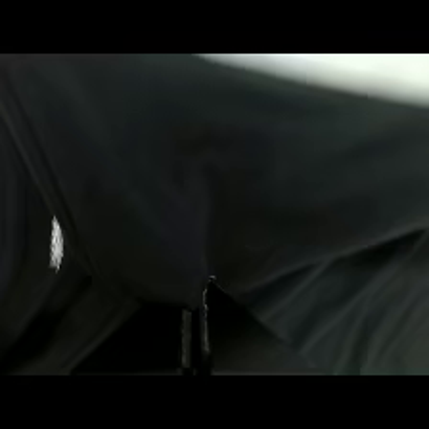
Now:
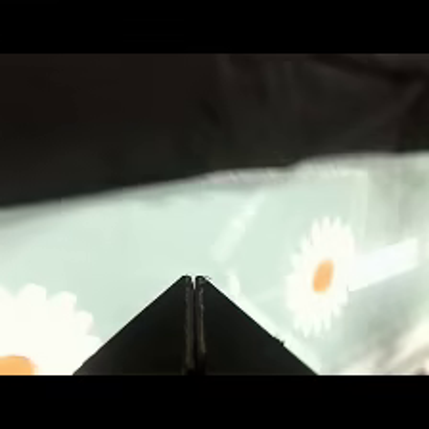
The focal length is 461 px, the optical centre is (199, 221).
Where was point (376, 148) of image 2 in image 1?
out of view
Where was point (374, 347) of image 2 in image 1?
out of view
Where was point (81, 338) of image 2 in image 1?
out of view
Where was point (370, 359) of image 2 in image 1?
out of view
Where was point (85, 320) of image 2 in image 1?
out of view
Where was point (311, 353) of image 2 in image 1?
out of view
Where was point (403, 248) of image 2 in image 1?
out of view
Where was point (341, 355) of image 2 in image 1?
out of view
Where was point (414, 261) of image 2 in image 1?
out of view
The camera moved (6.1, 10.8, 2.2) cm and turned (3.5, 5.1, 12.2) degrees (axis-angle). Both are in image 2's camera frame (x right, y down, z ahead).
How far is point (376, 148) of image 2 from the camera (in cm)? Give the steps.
In image 1: out of view, so can't triangulate
Estimated depth: about 49.2 cm
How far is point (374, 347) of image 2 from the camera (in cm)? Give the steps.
In image 1: out of view, so can't triangulate
Estimated depth: about 56.2 cm
